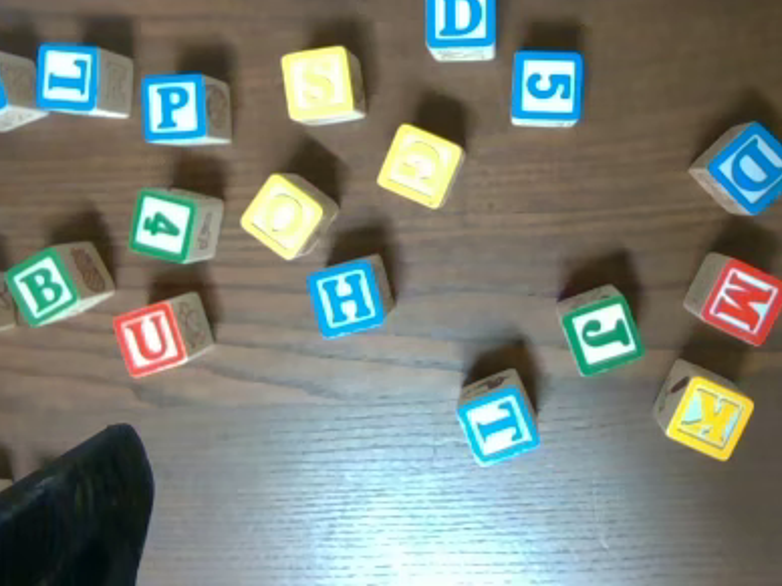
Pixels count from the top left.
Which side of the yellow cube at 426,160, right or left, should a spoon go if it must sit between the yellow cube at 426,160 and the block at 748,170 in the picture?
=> right
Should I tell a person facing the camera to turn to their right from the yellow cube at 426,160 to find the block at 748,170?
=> no
